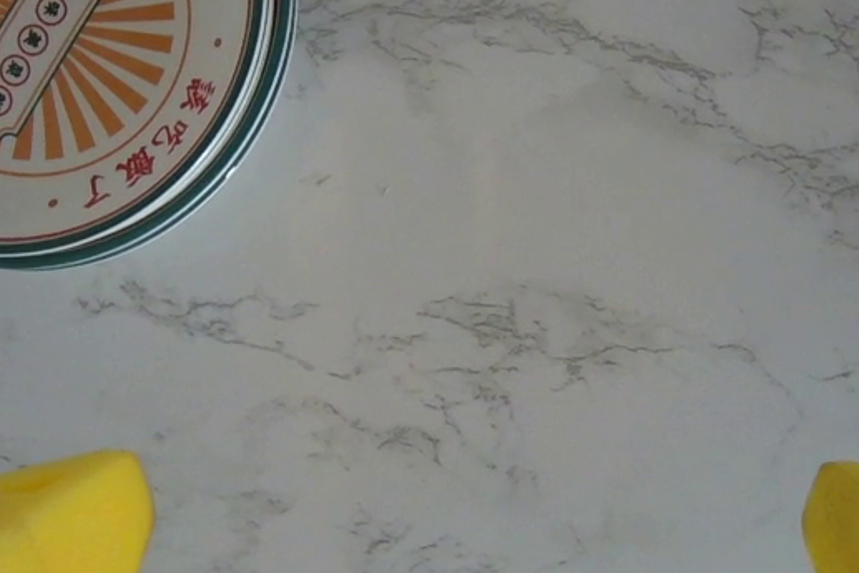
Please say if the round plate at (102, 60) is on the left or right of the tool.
Left
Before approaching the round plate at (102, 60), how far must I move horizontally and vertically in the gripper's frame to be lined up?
138 millimeters left / 30 millimeters up
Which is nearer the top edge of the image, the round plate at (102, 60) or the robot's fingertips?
The round plate at (102, 60)
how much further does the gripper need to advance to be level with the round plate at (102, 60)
173 millimeters
